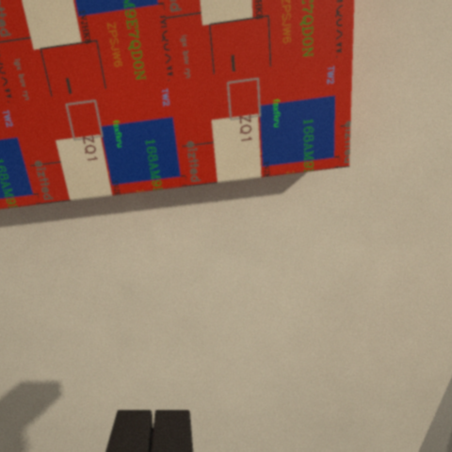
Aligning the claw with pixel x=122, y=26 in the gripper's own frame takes 1.2cm to the left and 10.6cm up.
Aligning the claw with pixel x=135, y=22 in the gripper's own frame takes 0.8cm to the left and 10.8cm up.
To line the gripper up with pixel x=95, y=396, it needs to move 4.1cm to the left.
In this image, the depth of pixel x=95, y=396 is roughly 20.7cm.
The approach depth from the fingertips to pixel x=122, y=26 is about 5.7cm.
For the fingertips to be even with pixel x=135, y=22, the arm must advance 5.7cm.
